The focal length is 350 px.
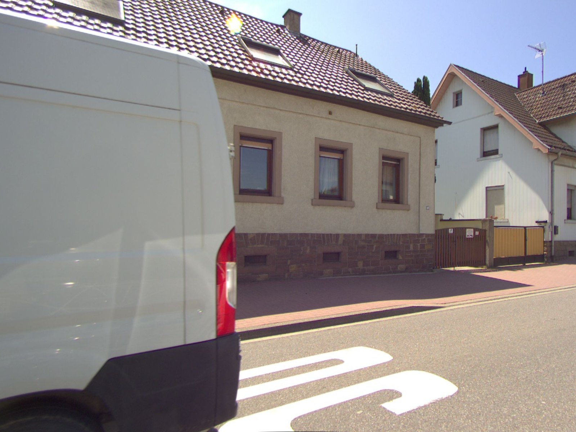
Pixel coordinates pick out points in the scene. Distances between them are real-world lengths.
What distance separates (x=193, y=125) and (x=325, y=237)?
7607 mm

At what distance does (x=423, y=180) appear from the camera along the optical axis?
1113cm

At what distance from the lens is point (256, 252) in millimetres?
2070

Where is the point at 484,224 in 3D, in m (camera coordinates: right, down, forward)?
(7.28, 0.32, 12.79)

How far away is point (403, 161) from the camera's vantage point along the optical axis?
423 inches

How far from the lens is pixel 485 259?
12732 millimetres

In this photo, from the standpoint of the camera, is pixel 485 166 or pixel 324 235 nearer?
pixel 324 235

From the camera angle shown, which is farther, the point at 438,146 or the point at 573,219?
the point at 438,146

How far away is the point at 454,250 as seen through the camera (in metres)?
12.0

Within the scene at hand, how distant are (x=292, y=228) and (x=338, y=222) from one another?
7.49 meters

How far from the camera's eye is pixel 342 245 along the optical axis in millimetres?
9600

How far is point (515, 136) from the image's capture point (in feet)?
52.2

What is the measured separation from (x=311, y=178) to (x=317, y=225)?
1205 mm

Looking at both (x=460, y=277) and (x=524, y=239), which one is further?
(x=524, y=239)

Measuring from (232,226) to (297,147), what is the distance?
0.64 meters

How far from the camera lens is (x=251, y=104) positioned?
2177 mm

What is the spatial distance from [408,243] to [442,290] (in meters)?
3.23

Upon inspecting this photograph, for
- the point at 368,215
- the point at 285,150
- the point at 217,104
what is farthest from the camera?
the point at 368,215

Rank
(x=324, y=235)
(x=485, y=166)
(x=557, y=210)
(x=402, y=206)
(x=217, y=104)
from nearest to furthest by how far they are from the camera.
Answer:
(x=217, y=104), (x=324, y=235), (x=402, y=206), (x=557, y=210), (x=485, y=166)

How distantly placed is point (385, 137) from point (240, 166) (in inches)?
358

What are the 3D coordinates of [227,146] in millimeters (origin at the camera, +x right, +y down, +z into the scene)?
(-347, -386, 2076)

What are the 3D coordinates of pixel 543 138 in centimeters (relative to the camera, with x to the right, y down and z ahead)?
(1116, -325, 1498)

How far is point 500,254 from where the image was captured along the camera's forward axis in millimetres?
13383
